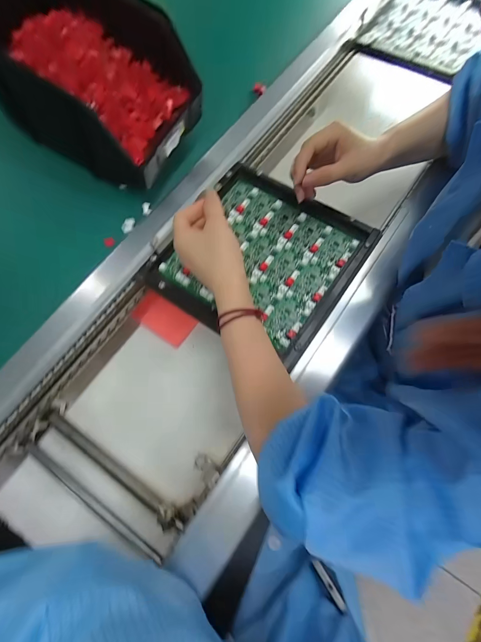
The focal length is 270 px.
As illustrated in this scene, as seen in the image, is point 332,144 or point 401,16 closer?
point 332,144

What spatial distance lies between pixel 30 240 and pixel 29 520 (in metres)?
0.429

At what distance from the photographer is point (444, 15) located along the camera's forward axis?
0.520m

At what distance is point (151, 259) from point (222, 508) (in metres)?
0.305

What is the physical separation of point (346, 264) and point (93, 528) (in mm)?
471

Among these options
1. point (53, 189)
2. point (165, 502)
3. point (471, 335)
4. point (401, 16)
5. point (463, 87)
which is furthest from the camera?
point (401, 16)

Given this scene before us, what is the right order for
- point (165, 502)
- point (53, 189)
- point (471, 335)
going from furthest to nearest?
point (53, 189), point (165, 502), point (471, 335)

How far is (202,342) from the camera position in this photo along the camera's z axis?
0.442 meters

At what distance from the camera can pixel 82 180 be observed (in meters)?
0.423

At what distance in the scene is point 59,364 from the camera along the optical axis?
322 mm

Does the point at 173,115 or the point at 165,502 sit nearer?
the point at 165,502

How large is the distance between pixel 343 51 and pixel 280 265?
1.337 feet

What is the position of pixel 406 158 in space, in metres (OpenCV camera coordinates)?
(0.206, -0.191, 0.376)

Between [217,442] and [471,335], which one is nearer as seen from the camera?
[471,335]

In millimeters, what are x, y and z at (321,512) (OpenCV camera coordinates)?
(52, 125, 158)

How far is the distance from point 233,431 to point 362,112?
2.478 feet

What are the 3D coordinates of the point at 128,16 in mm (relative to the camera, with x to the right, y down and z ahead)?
(-118, -309, 343)

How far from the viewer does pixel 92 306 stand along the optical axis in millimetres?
359

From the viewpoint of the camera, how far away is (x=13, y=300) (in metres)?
0.519

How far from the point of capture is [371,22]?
1.711ft

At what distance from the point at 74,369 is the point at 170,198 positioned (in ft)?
0.892

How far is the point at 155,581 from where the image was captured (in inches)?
6.78

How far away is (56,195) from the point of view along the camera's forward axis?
17.13 inches
